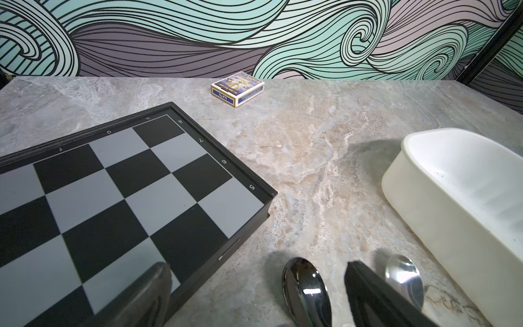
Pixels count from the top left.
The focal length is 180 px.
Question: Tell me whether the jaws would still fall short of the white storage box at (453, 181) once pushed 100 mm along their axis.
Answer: Yes

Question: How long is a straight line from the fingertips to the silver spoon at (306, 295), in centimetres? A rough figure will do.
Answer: Around 6 cm

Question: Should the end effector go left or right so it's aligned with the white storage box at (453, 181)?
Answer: Right

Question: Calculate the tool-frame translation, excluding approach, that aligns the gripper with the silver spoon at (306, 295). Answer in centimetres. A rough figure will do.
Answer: 3 cm right, 5 cm down

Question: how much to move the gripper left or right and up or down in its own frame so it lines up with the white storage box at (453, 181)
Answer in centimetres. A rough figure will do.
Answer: 29 cm right, 5 cm down

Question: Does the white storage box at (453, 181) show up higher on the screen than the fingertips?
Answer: Yes

